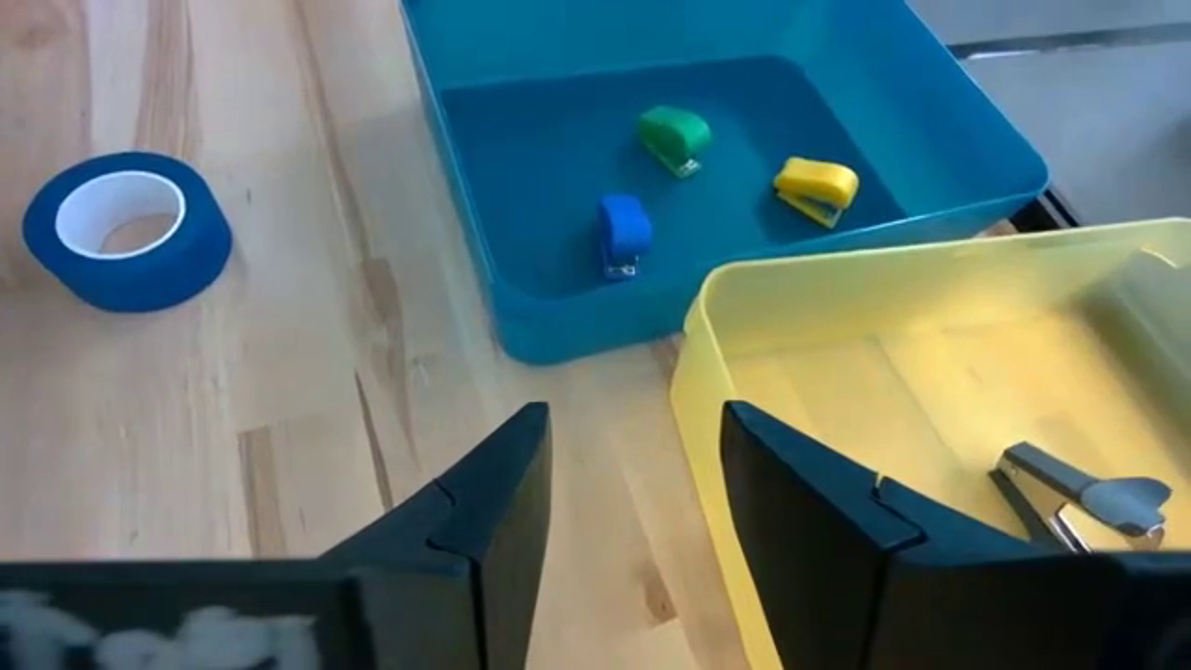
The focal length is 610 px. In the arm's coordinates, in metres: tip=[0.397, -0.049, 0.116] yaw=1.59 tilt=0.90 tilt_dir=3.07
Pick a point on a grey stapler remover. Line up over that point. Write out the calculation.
Grey stapler remover: pixel (1078, 501)
Spot straight below the gripper: (580, 565)
Error right in the image ≈ 0.182 m
Error up in the image ≈ 0.023 m
Image right, in the arm's axes = (cos(yaw), sin(yaw)) = (cos(1.59), sin(1.59)) = (-0.019, 1.000)
Image up, in the arm's axes = (-sin(yaw), cos(yaw)) = (-1.000, -0.019)
Move = error right × image right + error up × image up = 0.182 × (-0.019, 1.000) + 0.023 × (-1.000, -0.019) = (-0.026, 0.182) m
Goal = tip + move = (0.397, -0.049) + (-0.026, 0.182) = (0.371, 0.133) m
Distance to move = √((-0.026)² + 0.182²) = 0.184 m
Lined up before the move (within 0.02 m)? 0.184 ≥ 0.02, so no
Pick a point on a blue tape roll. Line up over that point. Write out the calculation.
Blue tape roll: pixel (127, 227)
Spot straight below the gripper: (580, 565)
Error right in the image ≈ -0.193 m
Error up in the image ≈ 0.125 m
Image right, in the arm's axes = (cos(yaw), sin(yaw)) = (cos(1.59), sin(1.59)) = (-0.019, 1.000)
Image up, in the arm's axes = (-sin(yaw), cos(yaw)) = (-1.000, -0.019)
Move = error right × image right + error up × image up = -0.193 × (-0.019, 1.000) + 0.125 × (-1.000, -0.019) = (-0.121, -0.195) m
Goal = tip + move = (0.397, -0.049) + (-0.121, -0.195) = (0.276, -0.244) m
Distance to move = √((-0.121)² + (-0.195)²) = 0.229 m
Lined up before the move (within 0.02 m)? 0.229 ≥ 0.02, so no
